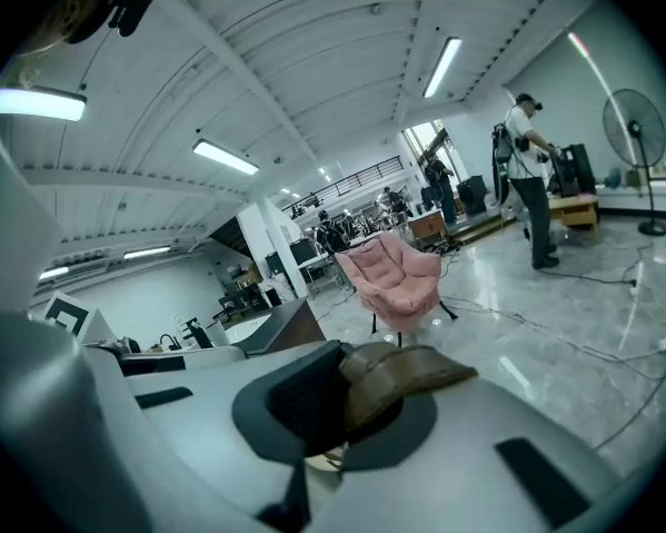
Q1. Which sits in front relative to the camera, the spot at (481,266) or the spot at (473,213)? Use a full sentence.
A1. Comparing the spot at (481,266) with the spot at (473,213), the nearer to the camera is the spot at (481,266).

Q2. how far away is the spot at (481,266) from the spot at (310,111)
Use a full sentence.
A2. The segment joining the spot at (310,111) and the spot at (481,266) has a length of 3.09 m.

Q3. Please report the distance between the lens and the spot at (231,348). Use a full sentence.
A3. The estimated depth of the spot at (231,348) from the camera is 0.12 m.

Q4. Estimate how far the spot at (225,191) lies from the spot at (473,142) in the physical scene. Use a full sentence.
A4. The 3D distance between the spot at (473,142) and the spot at (225,191) comes to 5.51 m.

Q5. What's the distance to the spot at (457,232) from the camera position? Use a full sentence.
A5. The depth of the spot at (457,232) is 2.68 m.

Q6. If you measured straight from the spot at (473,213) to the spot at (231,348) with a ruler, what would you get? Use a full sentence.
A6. The actual distance between the spot at (473,213) and the spot at (231,348) is close to 4.76 m.

